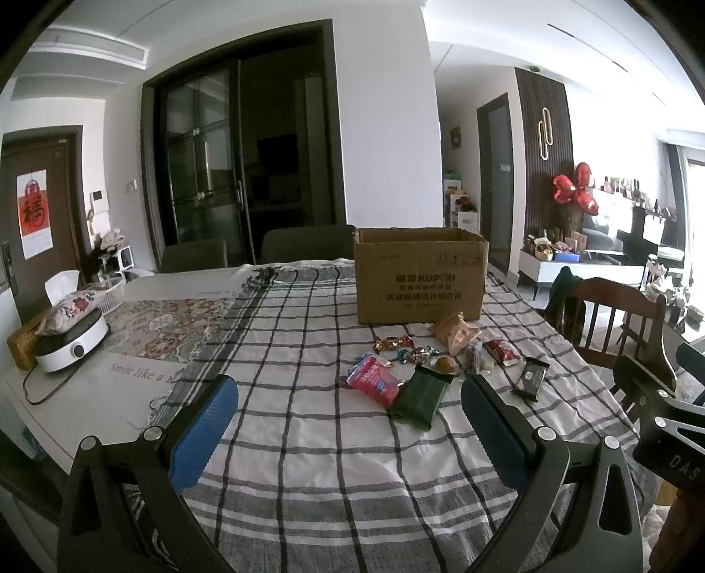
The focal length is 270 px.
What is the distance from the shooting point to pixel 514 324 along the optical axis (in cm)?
44.6

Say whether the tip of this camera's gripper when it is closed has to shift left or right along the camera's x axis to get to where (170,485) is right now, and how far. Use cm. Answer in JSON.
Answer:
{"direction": "left", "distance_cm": 4.5}

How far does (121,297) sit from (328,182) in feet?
4.41

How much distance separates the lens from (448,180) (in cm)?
387.7

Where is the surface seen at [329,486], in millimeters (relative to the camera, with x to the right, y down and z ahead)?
(-19, 176, 211)

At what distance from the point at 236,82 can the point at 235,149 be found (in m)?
0.54

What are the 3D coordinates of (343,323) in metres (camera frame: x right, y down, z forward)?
(-0.011, 0.045, 0.507)

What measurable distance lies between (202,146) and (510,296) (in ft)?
6.78

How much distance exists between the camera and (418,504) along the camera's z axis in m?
0.18

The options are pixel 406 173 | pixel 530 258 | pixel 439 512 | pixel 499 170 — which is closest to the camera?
pixel 439 512

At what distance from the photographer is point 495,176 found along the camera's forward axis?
2.83 meters

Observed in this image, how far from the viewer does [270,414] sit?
11.90 inches

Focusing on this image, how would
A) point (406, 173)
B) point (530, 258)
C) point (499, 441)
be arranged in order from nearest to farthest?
point (499, 441) < point (406, 173) < point (530, 258)

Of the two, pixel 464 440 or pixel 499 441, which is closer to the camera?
pixel 499 441

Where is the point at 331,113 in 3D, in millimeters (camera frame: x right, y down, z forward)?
(-107, -1106, 1334)

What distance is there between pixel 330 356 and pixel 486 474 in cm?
27.9

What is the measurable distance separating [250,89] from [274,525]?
7.056 feet

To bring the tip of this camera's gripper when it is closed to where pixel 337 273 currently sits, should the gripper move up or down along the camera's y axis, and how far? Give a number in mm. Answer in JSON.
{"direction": "up", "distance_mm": 110}

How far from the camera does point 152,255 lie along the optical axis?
1.76 metres

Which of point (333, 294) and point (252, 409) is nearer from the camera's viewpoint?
point (252, 409)

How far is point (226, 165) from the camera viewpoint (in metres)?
1.59

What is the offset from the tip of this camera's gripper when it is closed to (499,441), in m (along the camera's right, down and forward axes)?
(0.050, 0.013, -0.059)

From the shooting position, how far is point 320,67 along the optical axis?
1.31 m

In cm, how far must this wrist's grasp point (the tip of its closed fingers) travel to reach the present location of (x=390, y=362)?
26.4

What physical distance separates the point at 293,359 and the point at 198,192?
186.7cm

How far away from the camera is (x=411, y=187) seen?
1505 millimetres
